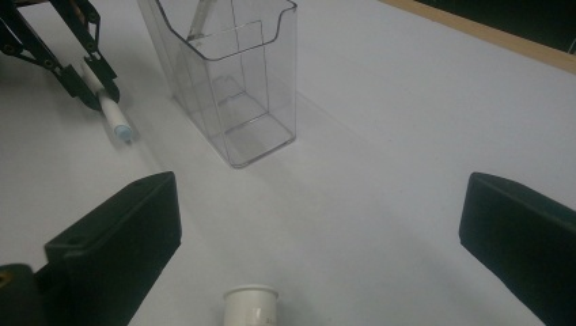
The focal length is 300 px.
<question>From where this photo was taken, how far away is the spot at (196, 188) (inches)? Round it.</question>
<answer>Its depth is about 8 inches.</answer>
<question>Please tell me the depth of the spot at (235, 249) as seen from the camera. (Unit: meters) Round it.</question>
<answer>0.18 meters, roughly.</answer>
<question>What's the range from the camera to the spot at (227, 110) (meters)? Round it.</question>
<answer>Close to 0.18 meters.</answer>
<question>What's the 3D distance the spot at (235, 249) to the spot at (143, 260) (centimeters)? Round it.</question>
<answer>11 centimeters or so.</answer>
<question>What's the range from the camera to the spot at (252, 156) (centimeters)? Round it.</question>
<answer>It's roughly 23 centimeters from the lens.</answer>
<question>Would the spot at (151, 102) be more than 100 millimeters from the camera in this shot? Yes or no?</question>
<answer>yes</answer>
